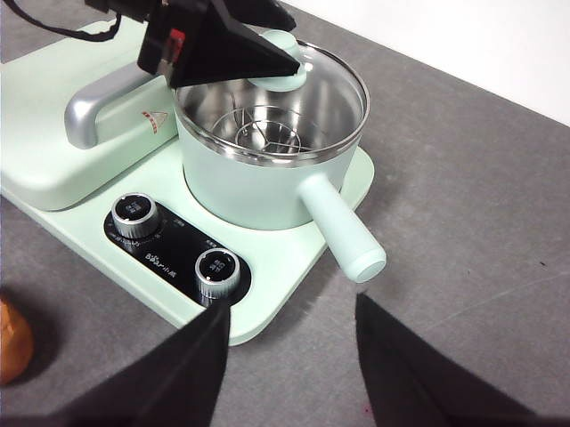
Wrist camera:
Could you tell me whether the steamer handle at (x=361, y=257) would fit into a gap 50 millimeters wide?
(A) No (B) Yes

B

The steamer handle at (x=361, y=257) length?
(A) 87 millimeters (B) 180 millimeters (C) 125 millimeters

A

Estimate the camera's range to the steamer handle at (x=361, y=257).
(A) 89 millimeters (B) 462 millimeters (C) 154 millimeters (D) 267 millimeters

D

